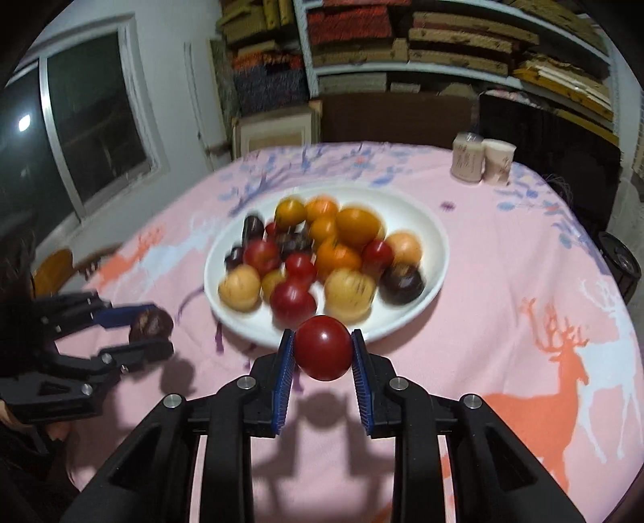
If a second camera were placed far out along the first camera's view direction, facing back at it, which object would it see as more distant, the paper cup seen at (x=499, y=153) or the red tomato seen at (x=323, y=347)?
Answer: The red tomato
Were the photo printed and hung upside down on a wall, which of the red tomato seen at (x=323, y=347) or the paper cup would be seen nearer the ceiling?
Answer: The red tomato
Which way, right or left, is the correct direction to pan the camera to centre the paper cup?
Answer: Right
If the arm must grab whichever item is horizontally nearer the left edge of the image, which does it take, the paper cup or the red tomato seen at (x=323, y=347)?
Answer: The red tomato
